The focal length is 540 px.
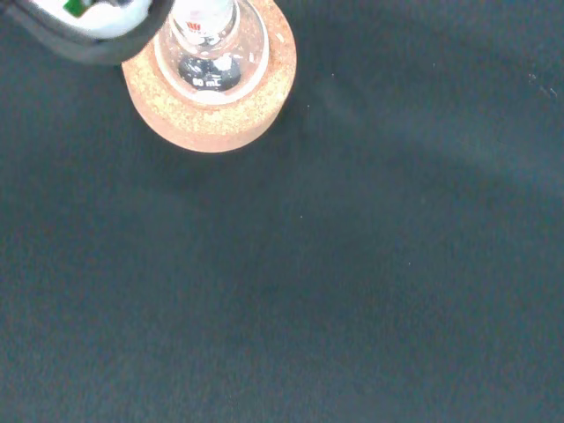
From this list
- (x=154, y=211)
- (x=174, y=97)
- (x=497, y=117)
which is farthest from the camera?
(x=497, y=117)

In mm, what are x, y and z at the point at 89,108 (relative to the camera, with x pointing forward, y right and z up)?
(259, -93, 50)

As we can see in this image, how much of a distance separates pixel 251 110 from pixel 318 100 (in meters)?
0.051

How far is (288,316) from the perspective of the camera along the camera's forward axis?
10.32 inches

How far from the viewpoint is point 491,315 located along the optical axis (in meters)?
0.282

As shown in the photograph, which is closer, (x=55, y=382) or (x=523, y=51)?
(x=55, y=382)

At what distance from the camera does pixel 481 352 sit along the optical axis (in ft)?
0.912

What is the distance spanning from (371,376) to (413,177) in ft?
0.343

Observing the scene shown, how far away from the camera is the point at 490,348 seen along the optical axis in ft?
0.916

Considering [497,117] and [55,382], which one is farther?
[497,117]

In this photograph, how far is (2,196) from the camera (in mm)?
246

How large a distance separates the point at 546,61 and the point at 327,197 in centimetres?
15.5

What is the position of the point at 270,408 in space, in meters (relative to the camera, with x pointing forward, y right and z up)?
(0.254, -0.007, -0.092)

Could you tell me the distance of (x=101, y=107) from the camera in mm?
260

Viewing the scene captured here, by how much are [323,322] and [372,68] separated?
13.7 centimetres

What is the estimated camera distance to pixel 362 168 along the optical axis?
28.1 centimetres

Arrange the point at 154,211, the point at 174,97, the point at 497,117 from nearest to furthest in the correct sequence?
the point at 174,97 < the point at 154,211 < the point at 497,117

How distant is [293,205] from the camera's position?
27.1 cm

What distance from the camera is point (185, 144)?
0.840 ft

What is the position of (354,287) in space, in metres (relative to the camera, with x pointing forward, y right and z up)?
(0.270, 0.035, -0.038)

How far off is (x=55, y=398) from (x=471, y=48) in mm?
276

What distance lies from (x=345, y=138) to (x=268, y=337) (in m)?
0.109

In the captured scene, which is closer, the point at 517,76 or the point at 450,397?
the point at 450,397
